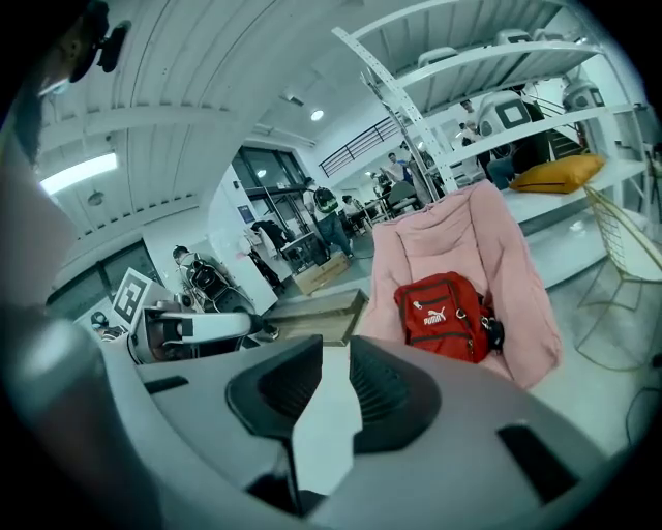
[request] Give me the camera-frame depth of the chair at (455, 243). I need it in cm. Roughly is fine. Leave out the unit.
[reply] 56
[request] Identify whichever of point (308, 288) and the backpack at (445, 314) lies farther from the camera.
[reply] point (308, 288)
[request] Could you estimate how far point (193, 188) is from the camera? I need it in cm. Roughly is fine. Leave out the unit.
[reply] 180
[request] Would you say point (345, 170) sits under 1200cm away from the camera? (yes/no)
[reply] yes
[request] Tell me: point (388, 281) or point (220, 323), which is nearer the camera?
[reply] point (220, 323)
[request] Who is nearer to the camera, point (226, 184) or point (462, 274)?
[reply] point (462, 274)
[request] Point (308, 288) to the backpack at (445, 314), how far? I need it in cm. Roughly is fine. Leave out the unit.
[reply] 185
